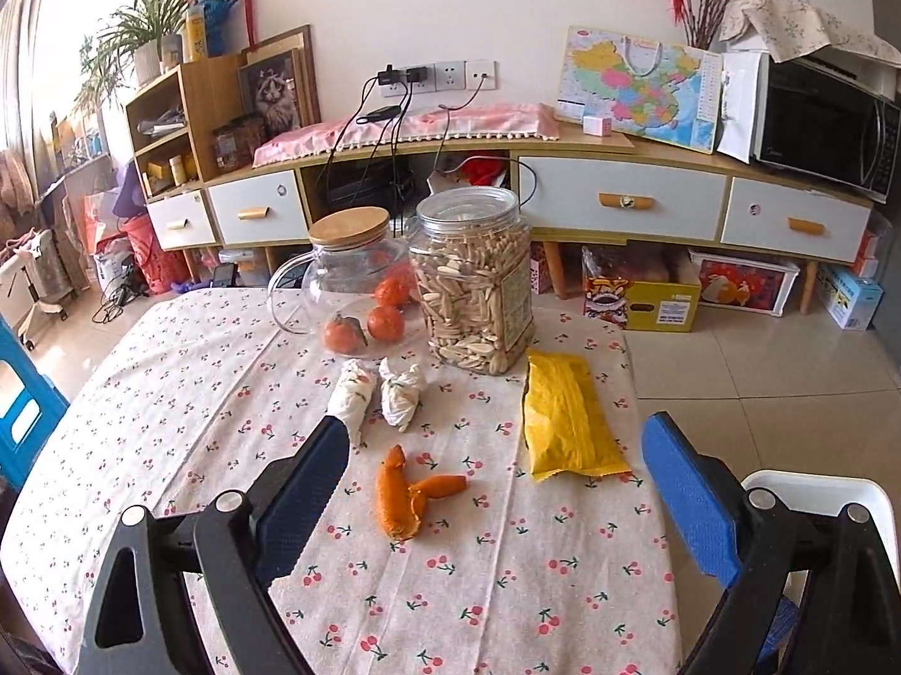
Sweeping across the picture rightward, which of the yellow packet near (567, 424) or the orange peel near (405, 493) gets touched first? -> the orange peel
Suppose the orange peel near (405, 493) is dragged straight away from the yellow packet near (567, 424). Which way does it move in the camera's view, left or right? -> left
